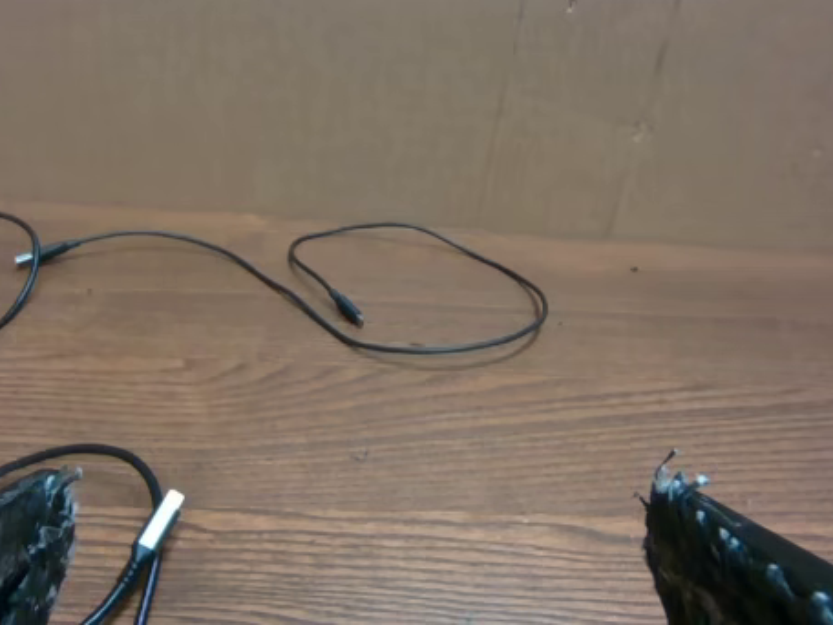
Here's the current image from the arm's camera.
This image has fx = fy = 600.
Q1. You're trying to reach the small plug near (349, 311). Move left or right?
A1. Left.

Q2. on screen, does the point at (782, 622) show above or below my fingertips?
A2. In the shot, the point at (782, 622) is below the fingertips.

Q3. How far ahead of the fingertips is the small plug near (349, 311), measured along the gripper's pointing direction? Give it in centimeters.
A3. The small plug near (349, 311): 33.4cm.

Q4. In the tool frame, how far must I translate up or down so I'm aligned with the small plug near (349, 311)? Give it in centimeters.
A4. You'd move 13.8cm down.

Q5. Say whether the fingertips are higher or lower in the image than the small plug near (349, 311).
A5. In the image, the fingertips appear lower than the small plug near (349, 311).

